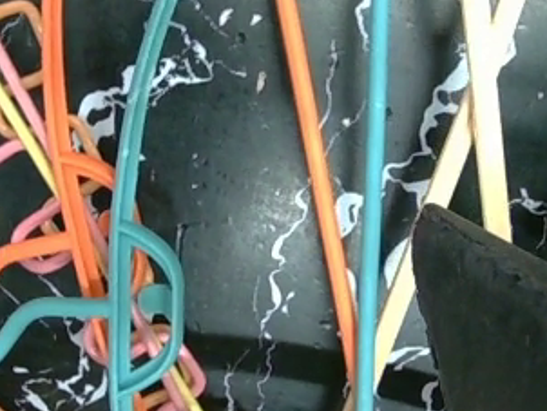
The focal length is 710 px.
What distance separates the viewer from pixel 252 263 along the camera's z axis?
29.5 cm

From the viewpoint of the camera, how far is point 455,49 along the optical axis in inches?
10.77

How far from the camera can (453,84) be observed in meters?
0.277

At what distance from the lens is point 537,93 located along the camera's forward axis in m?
0.280

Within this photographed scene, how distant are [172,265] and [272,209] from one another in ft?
0.179

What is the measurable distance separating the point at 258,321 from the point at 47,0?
15.4 centimetres

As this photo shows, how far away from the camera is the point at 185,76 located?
272 mm

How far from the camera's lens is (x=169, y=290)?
0.875 ft

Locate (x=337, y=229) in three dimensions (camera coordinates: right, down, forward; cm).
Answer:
(2.4, 0.8, 28.0)

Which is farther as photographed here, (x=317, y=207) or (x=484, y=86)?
(x=317, y=207)

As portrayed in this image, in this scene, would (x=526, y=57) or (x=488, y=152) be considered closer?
(x=488, y=152)

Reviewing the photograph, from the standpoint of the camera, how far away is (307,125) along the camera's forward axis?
266mm

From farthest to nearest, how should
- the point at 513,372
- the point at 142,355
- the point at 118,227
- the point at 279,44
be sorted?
the point at 142,355, the point at 279,44, the point at 118,227, the point at 513,372

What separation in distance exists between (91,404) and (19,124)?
0.428ft

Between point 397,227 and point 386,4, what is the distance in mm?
92

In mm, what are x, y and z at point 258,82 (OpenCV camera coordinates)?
(-6, -48, 274)

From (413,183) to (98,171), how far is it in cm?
12.4

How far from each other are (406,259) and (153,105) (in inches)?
4.56

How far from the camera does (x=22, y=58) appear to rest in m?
0.266

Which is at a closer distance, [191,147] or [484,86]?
[484,86]

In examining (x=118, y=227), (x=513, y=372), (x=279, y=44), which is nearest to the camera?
(x=513, y=372)

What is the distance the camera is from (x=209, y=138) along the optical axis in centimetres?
27.9

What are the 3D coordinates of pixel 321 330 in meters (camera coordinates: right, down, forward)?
(0.019, 0.051, 0.305)
